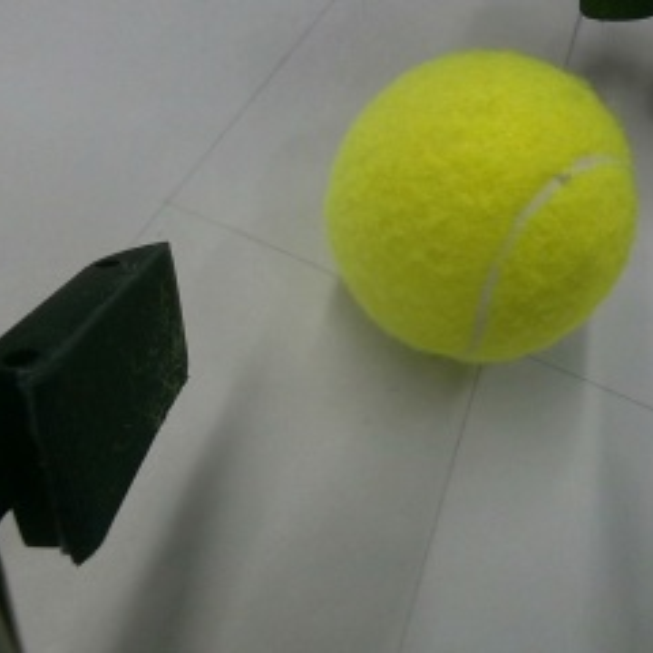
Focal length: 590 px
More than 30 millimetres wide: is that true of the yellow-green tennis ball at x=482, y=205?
Yes
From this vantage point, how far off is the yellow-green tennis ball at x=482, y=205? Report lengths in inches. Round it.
Close to 4 inches.
